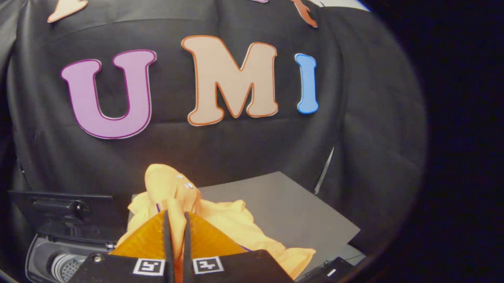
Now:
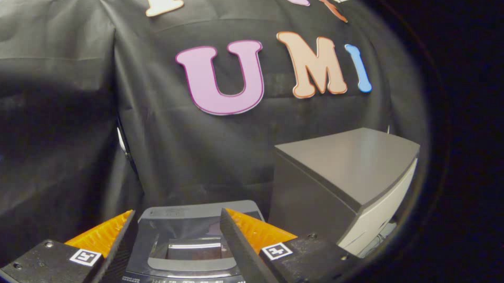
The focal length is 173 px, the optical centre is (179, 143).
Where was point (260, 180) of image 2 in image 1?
hidden
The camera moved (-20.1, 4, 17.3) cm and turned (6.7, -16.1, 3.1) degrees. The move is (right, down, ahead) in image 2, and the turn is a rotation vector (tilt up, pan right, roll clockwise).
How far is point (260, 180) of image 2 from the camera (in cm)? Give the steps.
In image 1: hidden, so can't triangulate
Estimated depth ≈ 52.9 cm
